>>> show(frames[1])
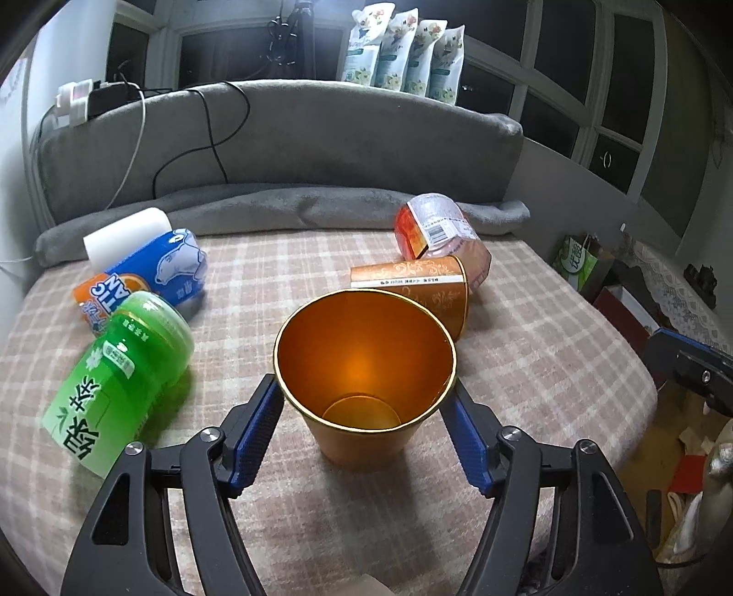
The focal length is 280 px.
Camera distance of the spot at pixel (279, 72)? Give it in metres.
0.318
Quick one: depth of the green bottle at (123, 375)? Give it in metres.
0.110
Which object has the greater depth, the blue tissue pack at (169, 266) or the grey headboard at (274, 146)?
grey headboard
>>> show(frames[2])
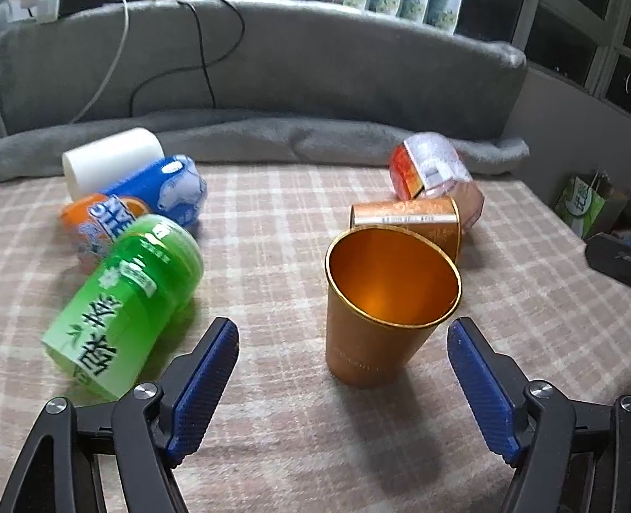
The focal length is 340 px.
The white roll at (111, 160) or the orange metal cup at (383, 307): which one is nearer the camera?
orange metal cup
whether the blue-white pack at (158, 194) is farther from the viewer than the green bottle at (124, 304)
yep
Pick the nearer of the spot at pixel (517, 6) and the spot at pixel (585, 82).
spot at pixel (517, 6)
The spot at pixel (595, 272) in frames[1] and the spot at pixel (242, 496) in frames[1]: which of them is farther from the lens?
spot at pixel (595, 272) in frames[1]
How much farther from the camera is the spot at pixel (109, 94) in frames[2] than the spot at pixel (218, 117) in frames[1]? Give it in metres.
0.077
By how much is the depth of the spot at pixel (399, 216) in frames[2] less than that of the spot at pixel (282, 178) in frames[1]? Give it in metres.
0.093
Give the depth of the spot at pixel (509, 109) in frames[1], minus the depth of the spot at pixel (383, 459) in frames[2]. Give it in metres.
0.872
